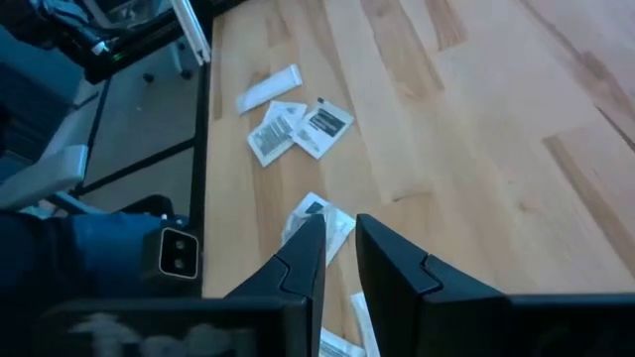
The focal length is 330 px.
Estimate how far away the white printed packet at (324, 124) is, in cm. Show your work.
Actual size: about 5.7 cm
Edges: (304, 149), (338, 107)
Size in pixels = sqrt((338 - 304)^2 + (149 - 107)^2) = 54 px
Distance from the camera = focal length * actual size / size in pixels = 330 * 5.7 / 54 = 34.8 cm
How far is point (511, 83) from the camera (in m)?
0.277
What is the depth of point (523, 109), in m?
0.262
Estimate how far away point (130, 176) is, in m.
1.818
